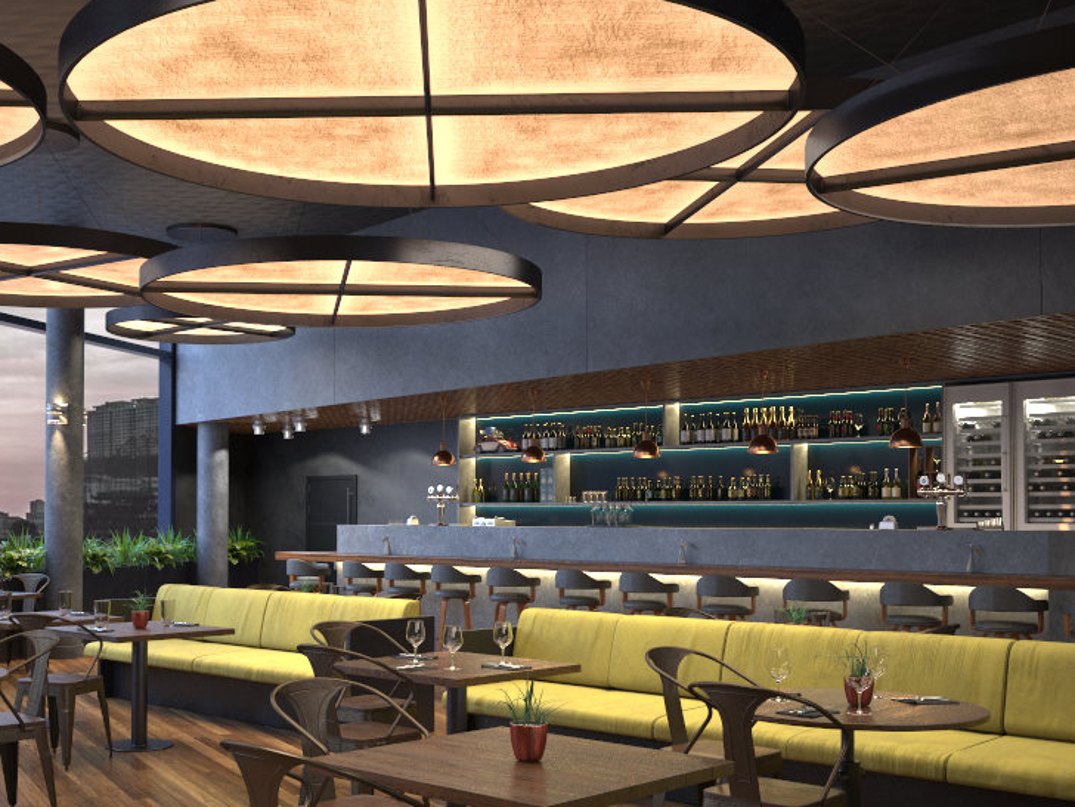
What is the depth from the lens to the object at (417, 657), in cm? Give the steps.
Edge pixels: (385, 658), (438, 655)
Real span across the view ≈ 26.8 cm
Span in the image = sqrt((438 - 385)^2 + (658 - 655)^2) = 53 px
Focal length ≈ 1310 px
Distance = focal length * real span / span in the image = 1310 * 26.8 / 53 = 662.4 cm
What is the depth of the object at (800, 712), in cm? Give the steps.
Edge pixels: (779, 709), (819, 715)
Real span across the view ≈ 15.3 cm
Span in the image = sqrt((819 - 779)^2 + (715 - 709)^2) = 40 px
Distance = focal length * real span / span in the image = 1310 * 15.3 / 40 = 501.1 cm
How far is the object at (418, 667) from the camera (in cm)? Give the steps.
Edge pixels: (395, 669), (435, 664)
Real span across the view ≈ 19.2 cm
Span in the image = sqrt((435 - 395)^2 + (669 - 664)^2) = 40 px
Distance = focal length * real span / span in the image = 1310 * 19.2 / 40 = 628.8 cm
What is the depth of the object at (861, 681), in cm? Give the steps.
Edge pixels: (859, 655), (859, 713)
Real span across the view ≈ 21.3 cm
Span in the image = 713 - 655 = 58 px
Distance = focal length * real span / span in the image = 1310 * 21.3 / 58 = 481.1 cm
